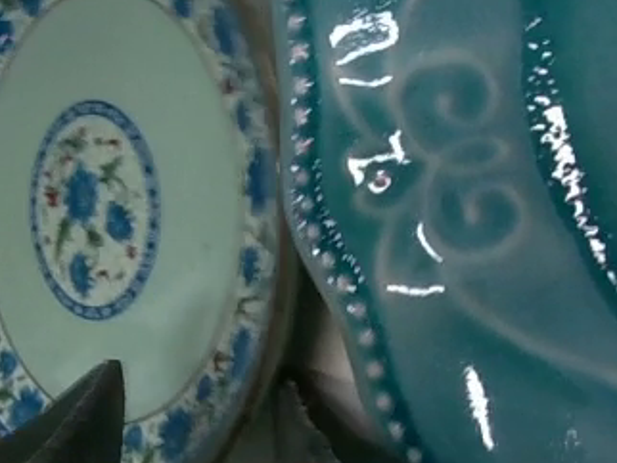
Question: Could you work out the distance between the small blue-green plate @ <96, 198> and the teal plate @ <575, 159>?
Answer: 114 millimetres

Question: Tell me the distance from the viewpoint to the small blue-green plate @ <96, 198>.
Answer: 177 millimetres

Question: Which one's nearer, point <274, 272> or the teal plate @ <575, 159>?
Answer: the teal plate @ <575, 159>

